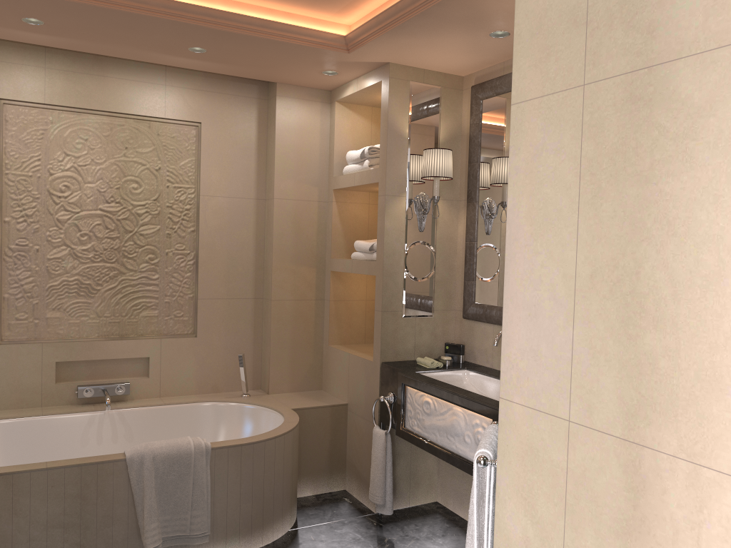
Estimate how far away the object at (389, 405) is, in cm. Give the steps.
Opposite edges: (391, 392), (387, 431)
True size ≈ 21.1 cm
Size in the image = √((391 − 387)² + (431 − 392)²) = 39 px
Focal length ≈ 630 px
Distance from the camera = focal length × true size ÷ size in the image = 630 × 21.1 ÷ 39 = 340.8 cm
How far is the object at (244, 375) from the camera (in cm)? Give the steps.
Opposite edges: (241, 353), (246, 397)
True size ≈ 26.8 cm
Size in the image = √((246 − 241)² + (397 − 353)²) = 44 px
Distance from the camera = focal length × true size ÷ size in the image = 630 × 26.8 ÷ 44 = 383.7 cm
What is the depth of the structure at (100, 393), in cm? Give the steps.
Opposite edges: (77, 397), (129, 393)
True size ≈ 29.4 cm
Size in the image = √((129 − 77)² + (397 − 393)²) = 52 px
Distance from the camera = focal length × true size ÷ size in the image = 630 × 29.4 ÷ 52 = 356.2 cm
